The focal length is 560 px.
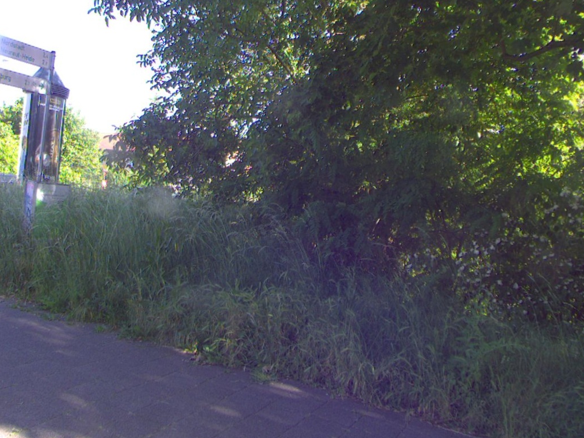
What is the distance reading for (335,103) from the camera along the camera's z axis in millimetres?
7590

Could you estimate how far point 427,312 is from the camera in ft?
19.2

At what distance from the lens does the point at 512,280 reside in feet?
23.9

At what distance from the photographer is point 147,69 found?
10.5 m

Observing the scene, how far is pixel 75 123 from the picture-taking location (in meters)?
41.5

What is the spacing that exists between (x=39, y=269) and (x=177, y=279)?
180 centimetres

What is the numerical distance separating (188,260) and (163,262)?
0.84 m

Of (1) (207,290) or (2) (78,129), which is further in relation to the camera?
(2) (78,129)

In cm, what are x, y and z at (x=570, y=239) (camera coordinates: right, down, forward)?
(332, 23, 725)

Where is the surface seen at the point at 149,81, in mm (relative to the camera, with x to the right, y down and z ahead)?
(-2666, -2464, 10206)

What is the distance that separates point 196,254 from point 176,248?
0.33 metres

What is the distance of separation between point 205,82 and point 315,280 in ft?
17.3

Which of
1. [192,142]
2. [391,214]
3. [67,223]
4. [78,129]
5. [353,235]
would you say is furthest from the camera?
[78,129]

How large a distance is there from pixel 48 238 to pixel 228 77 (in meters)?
3.52

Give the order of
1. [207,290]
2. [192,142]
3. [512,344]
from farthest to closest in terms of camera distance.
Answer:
[192,142] → [207,290] → [512,344]

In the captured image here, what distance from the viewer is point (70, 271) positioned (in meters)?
6.07

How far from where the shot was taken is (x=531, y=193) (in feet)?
22.6

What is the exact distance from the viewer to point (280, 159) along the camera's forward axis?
8003mm

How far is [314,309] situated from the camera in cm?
549

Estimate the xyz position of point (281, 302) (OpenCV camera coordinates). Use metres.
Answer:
(-0.11, 0.75, 5.26)

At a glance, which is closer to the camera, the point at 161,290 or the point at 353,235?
the point at 161,290

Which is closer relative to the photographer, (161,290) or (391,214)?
(161,290)

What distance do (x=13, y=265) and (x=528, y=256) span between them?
6.19 meters
